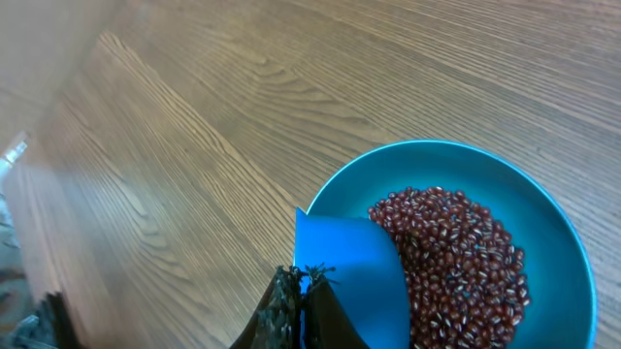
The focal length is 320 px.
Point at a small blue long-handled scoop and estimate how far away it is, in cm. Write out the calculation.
Position in the image: (343, 242)
Endpoints: (310, 216), (409, 324)
Apparent size = sqrt((409 - 310)^2 + (324 - 216)^2) = 147 px
Physical size ≈ 6.4 cm
Distance from the camera = focal length * physical size / apparent size = 320 * 6.4 / 147 = 13.9 cm
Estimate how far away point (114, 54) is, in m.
0.636
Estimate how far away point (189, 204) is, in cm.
43.0
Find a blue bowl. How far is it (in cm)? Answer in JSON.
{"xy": [419, 164], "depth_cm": 23.1}
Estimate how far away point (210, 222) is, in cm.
40.4
